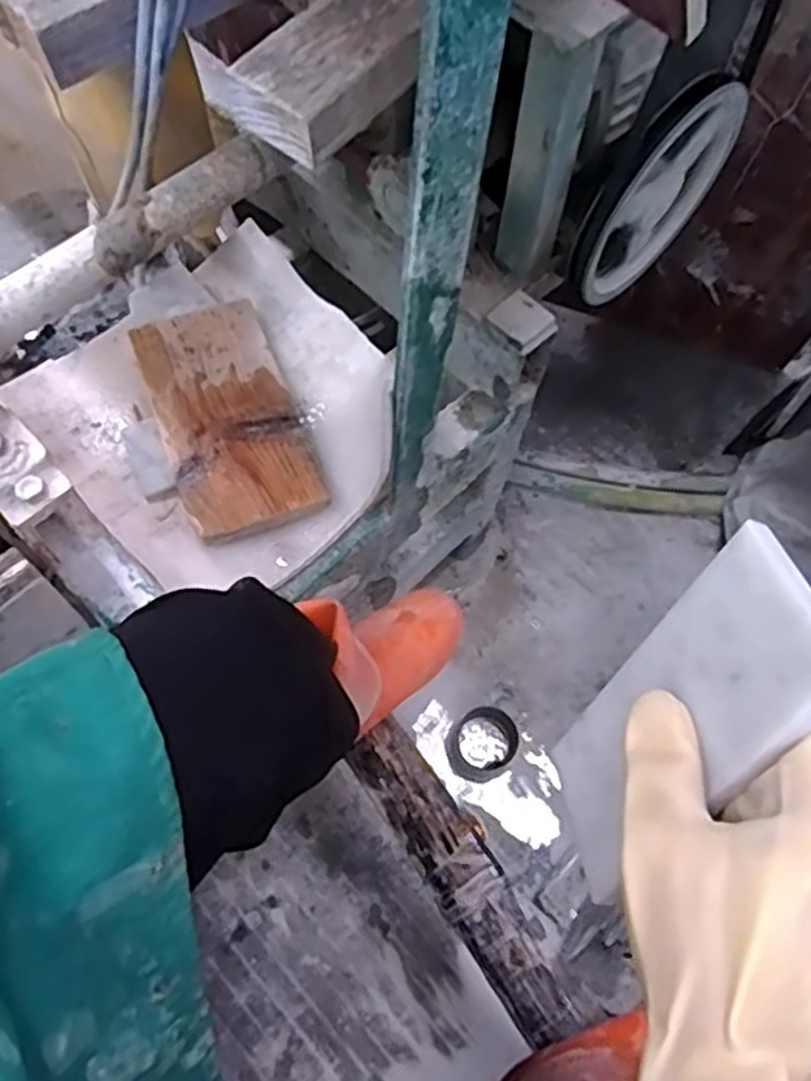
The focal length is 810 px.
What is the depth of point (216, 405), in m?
0.758
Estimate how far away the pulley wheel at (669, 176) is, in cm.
71.6
